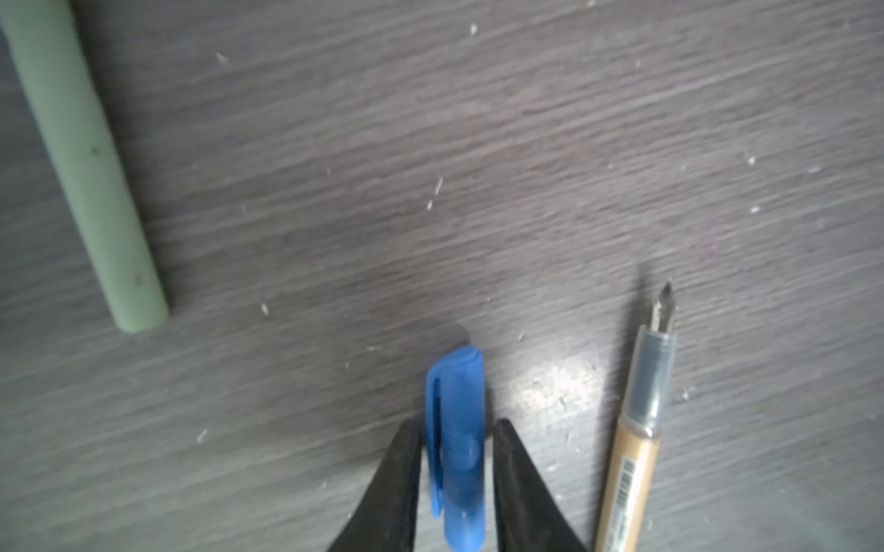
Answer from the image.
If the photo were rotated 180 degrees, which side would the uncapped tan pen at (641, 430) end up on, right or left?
Left

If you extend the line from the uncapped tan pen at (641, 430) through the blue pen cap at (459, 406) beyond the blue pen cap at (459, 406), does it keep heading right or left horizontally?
Left

